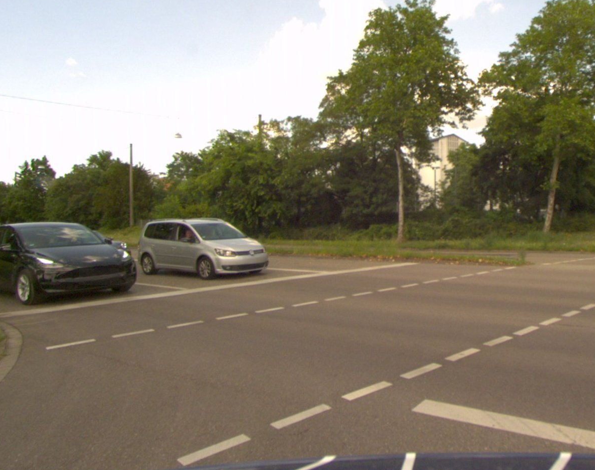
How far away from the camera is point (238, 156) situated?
35.9 metres

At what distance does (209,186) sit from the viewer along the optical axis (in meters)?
36.8

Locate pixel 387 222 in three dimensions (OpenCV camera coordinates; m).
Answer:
(7.31, -0.97, 35.84)

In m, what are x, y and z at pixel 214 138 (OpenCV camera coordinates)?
(-6.26, -7.96, 40.47)

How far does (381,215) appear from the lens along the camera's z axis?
119 ft

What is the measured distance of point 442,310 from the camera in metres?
7.85

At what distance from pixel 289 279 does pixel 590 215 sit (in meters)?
27.3

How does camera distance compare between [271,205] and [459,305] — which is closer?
[459,305]

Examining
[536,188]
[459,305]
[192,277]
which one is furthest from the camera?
[536,188]

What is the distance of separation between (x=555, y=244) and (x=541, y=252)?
2.70ft

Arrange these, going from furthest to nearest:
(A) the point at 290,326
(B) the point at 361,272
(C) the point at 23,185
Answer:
(C) the point at 23,185, (B) the point at 361,272, (A) the point at 290,326

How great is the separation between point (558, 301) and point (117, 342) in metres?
7.42

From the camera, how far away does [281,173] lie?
124 ft

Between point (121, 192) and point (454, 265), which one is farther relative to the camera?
point (121, 192)

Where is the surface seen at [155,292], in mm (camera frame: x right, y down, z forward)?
(-3157, 1360, 12073)

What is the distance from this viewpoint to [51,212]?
75.5 metres

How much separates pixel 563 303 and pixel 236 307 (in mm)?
6312

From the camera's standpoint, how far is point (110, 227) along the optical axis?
215 feet

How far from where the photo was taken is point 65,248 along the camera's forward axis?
12.0m

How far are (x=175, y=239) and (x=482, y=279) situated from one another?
849 centimetres

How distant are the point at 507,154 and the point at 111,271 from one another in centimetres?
2801

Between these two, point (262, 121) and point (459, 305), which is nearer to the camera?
point (459, 305)

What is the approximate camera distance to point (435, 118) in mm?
22179
